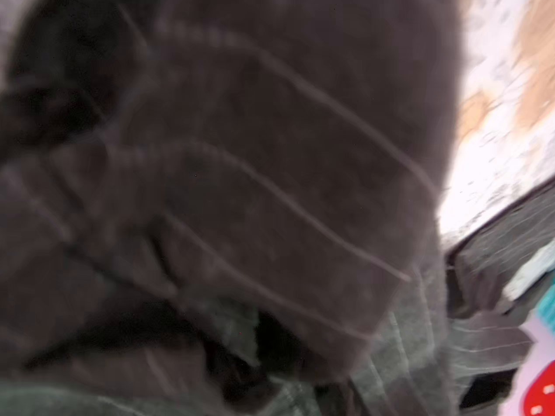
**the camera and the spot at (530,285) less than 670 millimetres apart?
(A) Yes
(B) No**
(A) Yes

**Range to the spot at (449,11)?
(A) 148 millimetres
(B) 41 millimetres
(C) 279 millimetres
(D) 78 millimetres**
(D) 78 millimetres

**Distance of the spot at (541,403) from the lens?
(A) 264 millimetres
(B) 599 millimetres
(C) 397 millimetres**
(B) 599 millimetres

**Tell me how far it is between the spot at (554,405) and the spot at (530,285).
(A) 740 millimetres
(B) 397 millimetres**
(B) 397 millimetres

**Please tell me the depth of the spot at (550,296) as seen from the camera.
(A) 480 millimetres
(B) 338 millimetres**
(A) 480 millimetres

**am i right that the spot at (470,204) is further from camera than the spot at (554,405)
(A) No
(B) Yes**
(A) No

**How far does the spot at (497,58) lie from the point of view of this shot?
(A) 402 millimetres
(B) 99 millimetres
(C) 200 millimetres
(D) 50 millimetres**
(B) 99 millimetres

